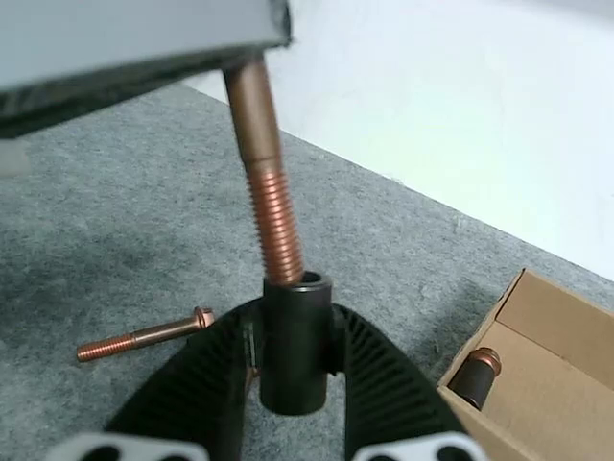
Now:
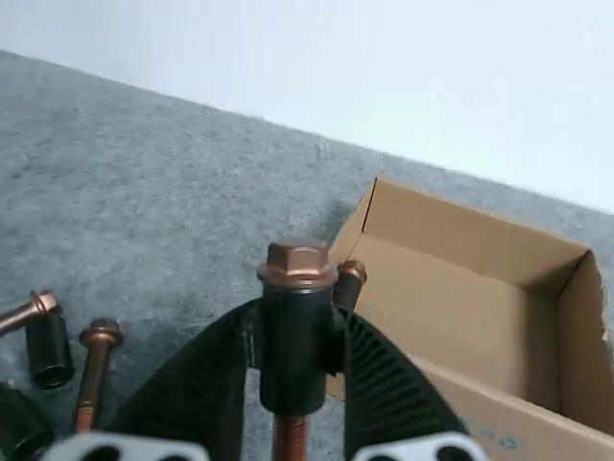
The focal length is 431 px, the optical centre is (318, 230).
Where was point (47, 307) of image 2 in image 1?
[207, 324]
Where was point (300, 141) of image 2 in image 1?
[437, 212]
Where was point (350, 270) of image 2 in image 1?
[484, 357]
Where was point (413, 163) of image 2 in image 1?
[554, 258]
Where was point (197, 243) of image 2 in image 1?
[333, 293]
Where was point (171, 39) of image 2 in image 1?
[335, 101]
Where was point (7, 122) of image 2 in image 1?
[187, 149]
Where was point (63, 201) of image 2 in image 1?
[225, 228]
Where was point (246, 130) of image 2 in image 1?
[385, 192]
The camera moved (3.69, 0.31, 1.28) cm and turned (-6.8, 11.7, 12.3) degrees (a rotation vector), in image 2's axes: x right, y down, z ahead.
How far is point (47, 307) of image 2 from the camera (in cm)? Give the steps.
In image 1: (207, 324)
Lens distortion: small
With the camera's turn undone = (207, 324) rotated by (6.8, -11.7, -12.3) degrees = (130, 309)
Disparity in x = 130 - 47 = 83 px
Pixels from centre = 130 - 318 = -188 px
Depth = (focal length × move right - pixels from centre × move ahead) / disparity = (431 × 3.69 - (-188) × 1.28) / 83 = (1590.39 - (-240.64)) / 83 = 1831.03 / 83 = 22.1 cm
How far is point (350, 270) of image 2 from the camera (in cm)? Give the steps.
In image 1: (484, 357)
Lens distortion: small
With the camera's turn undone = (484, 357) rotated by (6.8, -11.7, -12.3) degrees = (403, 272)
Disparity in x = 403 - 350 = 53 px
Pixels from centre = 403 - 318 = 85 px
Depth = (focal length × move right - pixels from centre × move ahead) / disparity = (431 × 3.69 - 85 × 1.28) / 53 = (1590.39 - 108.8) / 53 = 1481.59 / 53 = 28.0 cm
